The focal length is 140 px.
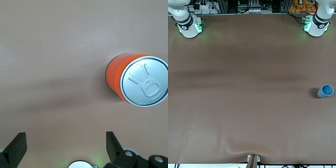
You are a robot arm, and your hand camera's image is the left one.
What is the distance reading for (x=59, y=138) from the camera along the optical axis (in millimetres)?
691

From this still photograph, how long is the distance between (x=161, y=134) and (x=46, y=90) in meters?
0.614

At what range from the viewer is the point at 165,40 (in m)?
0.605

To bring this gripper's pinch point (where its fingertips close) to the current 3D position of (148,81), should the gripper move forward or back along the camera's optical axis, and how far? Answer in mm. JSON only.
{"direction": "forward", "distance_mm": 271}

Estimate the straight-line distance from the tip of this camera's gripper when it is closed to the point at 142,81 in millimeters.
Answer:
345

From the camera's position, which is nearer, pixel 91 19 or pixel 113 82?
pixel 113 82

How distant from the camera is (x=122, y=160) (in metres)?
0.099

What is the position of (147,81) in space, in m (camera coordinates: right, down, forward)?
(0.199, -0.006, 0.433)

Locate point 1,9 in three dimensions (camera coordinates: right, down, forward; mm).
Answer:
(-359, -325, 563)

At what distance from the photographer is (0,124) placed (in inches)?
26.36

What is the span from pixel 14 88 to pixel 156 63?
1.968 ft

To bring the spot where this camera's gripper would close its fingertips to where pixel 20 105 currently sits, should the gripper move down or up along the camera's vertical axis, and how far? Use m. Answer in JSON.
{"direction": "down", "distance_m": 0.048}

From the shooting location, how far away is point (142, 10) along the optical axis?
0.579 meters

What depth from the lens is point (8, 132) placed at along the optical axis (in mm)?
680

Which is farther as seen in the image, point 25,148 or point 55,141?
point 55,141

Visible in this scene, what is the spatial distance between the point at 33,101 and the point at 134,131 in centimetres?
51.9

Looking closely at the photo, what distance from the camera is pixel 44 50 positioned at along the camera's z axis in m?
0.602

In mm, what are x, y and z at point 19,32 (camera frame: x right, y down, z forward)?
(-289, -229, 584)

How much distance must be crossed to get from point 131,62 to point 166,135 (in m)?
0.501

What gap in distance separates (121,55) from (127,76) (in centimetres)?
21.6

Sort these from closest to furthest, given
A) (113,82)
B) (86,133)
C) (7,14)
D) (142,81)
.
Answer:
1. (142,81)
2. (113,82)
3. (7,14)
4. (86,133)

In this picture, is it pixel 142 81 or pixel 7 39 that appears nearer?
pixel 142 81

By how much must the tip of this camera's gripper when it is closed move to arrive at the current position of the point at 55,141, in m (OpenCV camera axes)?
(-0.125, 0.238, 0.531)

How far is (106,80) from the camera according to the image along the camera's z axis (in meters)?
0.614

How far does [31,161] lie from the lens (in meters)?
0.716

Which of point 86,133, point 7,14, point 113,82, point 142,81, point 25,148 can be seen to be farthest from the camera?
point 86,133

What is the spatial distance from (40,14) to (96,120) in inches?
21.76
